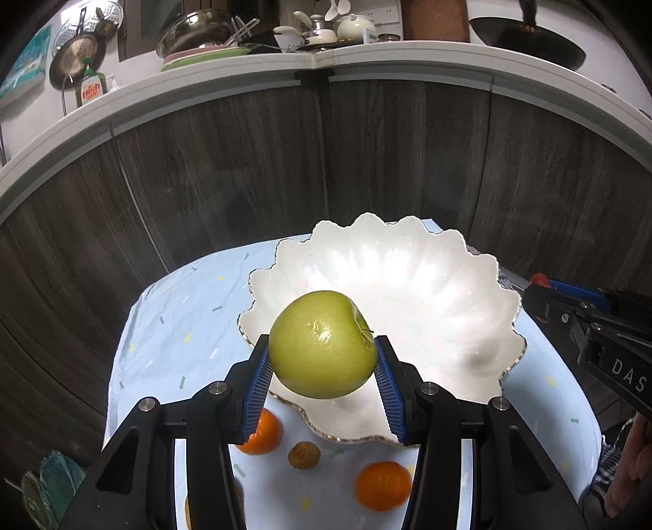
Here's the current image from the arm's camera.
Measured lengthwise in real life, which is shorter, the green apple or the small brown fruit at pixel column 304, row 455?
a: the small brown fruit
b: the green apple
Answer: a
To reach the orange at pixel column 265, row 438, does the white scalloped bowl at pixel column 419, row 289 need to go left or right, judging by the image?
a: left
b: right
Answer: a
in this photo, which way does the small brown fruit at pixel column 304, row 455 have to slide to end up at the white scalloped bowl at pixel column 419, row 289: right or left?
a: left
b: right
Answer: b
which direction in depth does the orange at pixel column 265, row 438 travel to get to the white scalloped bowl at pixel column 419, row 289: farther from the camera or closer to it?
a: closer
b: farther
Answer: b
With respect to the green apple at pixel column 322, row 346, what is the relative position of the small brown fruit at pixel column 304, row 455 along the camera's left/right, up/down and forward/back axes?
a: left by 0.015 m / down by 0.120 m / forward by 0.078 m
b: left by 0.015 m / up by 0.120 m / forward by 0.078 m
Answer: a
